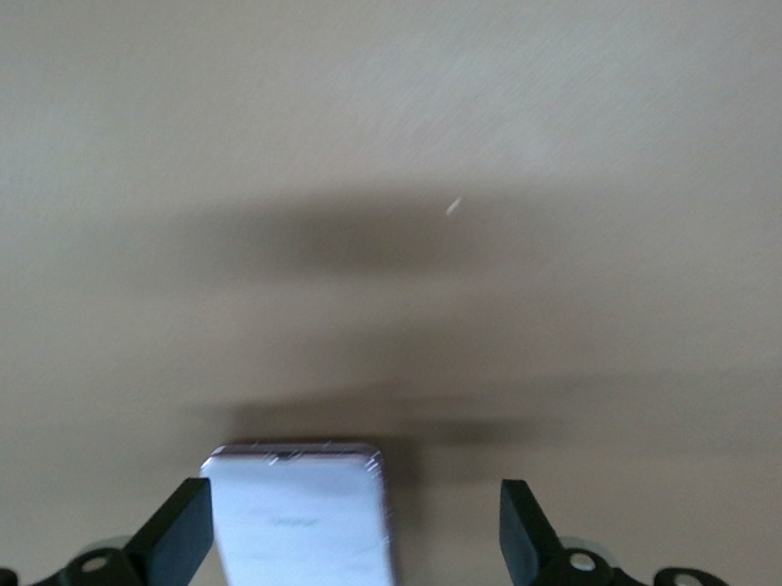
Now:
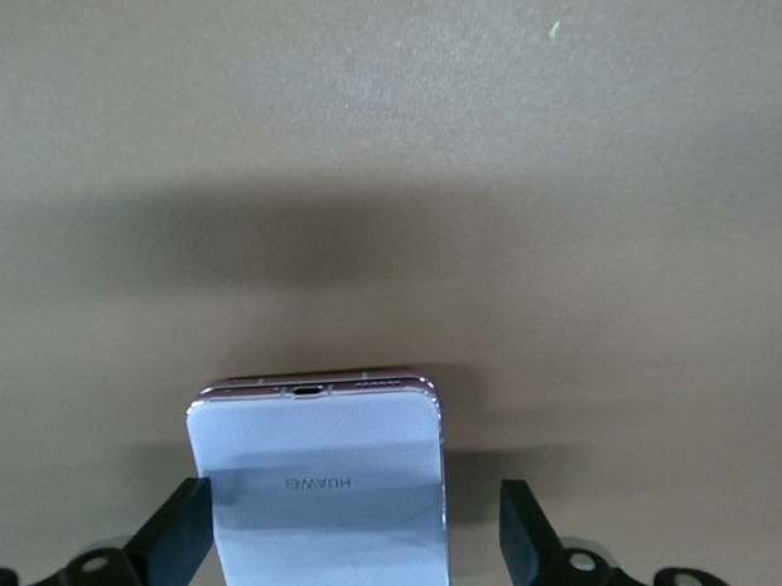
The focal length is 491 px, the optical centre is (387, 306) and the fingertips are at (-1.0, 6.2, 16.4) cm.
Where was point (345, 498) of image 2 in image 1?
[313, 533]
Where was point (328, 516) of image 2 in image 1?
[301, 546]
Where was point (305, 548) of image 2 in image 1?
[287, 569]
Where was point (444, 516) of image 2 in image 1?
[386, 551]
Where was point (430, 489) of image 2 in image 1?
[374, 531]
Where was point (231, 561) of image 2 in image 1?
[234, 572]
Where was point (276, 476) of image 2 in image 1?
[264, 515]
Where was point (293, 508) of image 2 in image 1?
[277, 538]
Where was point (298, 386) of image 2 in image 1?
[280, 449]
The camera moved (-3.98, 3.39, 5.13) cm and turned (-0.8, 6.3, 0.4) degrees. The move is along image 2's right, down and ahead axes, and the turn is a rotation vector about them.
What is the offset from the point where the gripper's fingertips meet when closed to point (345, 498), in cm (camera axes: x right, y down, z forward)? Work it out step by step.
In image 1: (313, 533)
Lens distortion: small
With the camera's turn undone = (313, 533) rotated by (0.8, -6.3, -0.4) degrees = (259, 530)
Shift in x = 259 - 345 = -86 px
Pixels from centre = 259 - 387 = -128 px
Depth = (focal length × move right - pixels from centre × move ahead) / shift = (491 × (-3.98) - (-128) × 5.13) / (-86) = (-1954.18 - (-656.64)) / (-86) = -1297.54 / (-86) = 15.1 cm
Right of the camera = (x - centre x) × depth / focal length = (345 - 387) × 15.1 / 491 = -1.3 cm
Down from the camera = (y - centre y) × depth / focal length = (498 - 306) × 15.1 / 491 = 5.9 cm
From the fingertips = (right, down, depth) - fingertips = (-1.3, 5.9, 15.1) - (-1.0, 6.2, 16.4) = (-0.3, -0.3, -1.3) cm
Between the fingers? yes
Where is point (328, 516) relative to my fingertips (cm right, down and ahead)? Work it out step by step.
In image 1: (301, 546)
Lens distortion: small
With the camera's turn undone = (301, 546) rotated by (0.8, -6.3, -0.4) degrees = (247, 544)
Shift in x = 247 - 328 = -81 px
Pixels from centre = 247 - 387 = -140 px
Depth = (focal length × move right - pixels from centre × move ahead) / shift = (491 × (-3.98) - (-140) × 5.13) / (-81) = (-1954.18 - (-718.2)) / (-81) = -1235.98 / (-81) = 15.3 cm
Right of the camera = (x - centre x) × depth / focal length = (328 - 387) × 15.3 / 491 = -1.8 cm
Down from the camera = (y - centre y) × depth / focal length = (516 - 306) × 15.3 / 491 = 6.5 cm
From the fingertips = (right, down, depth) - fingertips = (-1.8, 6.5, 15.3) - (-1.0, 6.2, 16.4) = (-0.8, 0.3, -1.1) cm
Between the fingers? yes
